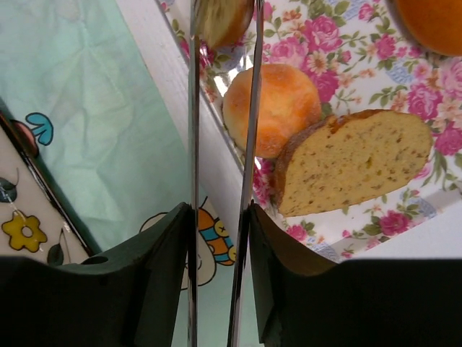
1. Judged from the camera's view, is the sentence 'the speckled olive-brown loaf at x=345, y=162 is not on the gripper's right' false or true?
false
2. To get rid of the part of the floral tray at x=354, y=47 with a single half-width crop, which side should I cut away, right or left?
right
